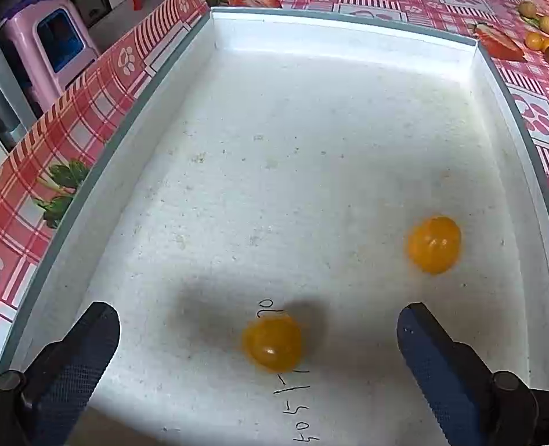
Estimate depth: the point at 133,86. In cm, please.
21.1 cm
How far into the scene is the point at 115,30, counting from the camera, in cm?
153.4 cm
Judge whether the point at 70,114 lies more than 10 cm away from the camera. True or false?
True
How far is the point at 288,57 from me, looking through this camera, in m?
0.249 m
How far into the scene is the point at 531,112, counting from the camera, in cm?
21.4 cm
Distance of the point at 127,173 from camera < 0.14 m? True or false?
False
